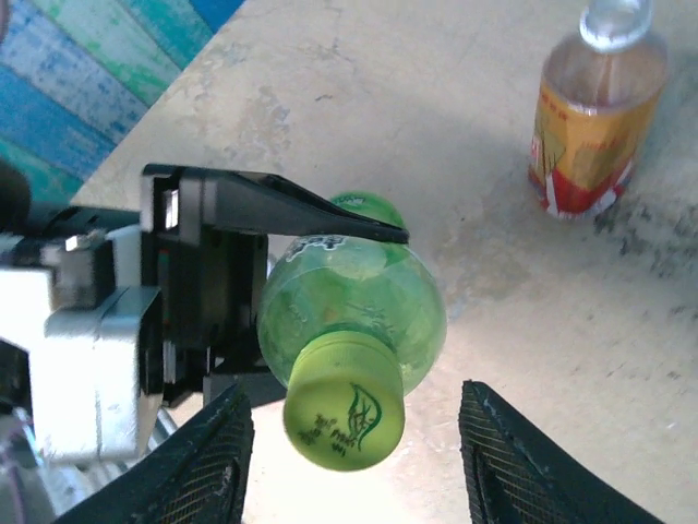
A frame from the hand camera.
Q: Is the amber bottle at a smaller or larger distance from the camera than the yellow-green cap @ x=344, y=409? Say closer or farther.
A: Farther
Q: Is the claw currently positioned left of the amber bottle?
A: Yes
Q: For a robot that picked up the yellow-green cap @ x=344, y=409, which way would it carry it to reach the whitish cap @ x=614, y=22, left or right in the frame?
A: Right
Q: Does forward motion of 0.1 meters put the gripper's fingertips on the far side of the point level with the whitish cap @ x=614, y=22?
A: No
